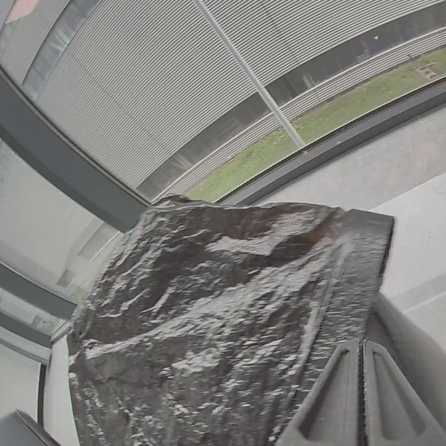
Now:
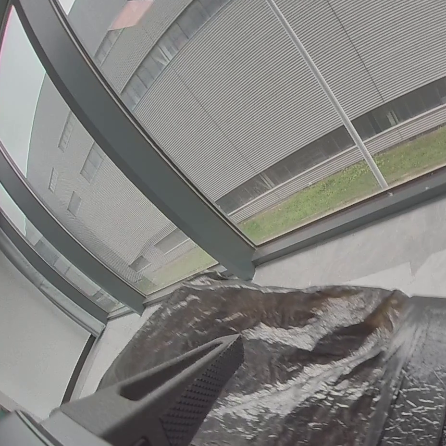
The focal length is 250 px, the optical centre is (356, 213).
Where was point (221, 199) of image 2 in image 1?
[140, 186]
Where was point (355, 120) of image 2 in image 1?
[269, 86]
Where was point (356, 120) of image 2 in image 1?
[270, 86]
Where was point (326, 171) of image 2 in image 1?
[239, 137]
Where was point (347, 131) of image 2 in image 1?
[261, 98]
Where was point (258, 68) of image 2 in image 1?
[163, 42]
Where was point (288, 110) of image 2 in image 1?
[196, 81]
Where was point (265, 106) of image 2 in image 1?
[173, 79]
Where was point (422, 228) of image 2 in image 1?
[337, 179]
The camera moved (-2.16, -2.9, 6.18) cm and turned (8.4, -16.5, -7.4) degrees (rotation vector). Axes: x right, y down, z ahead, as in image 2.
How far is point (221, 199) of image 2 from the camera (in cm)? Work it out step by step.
Same point in image 1: (140, 186)
Lens distortion: too large to triangulate
Depth ~ 86.8 cm
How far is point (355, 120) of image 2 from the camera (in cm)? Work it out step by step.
Same point in image 1: (269, 86)
Lens distortion: too large to triangulate
Depth ~ 70.9 cm
